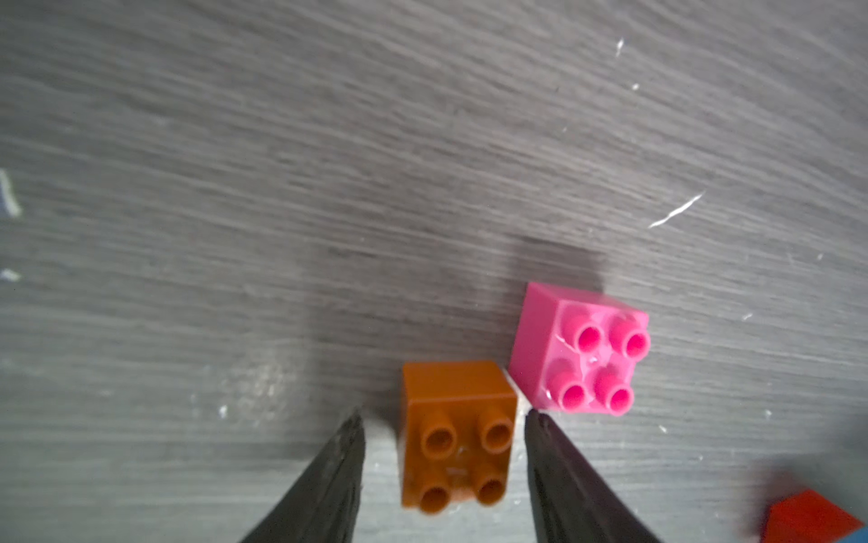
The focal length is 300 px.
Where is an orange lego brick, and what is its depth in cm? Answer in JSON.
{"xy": [459, 400], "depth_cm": 8.0}
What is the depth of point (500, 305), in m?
0.099
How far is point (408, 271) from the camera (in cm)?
9.0
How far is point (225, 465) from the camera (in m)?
0.088
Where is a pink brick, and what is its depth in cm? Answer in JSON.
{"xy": [583, 340], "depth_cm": 8.7}
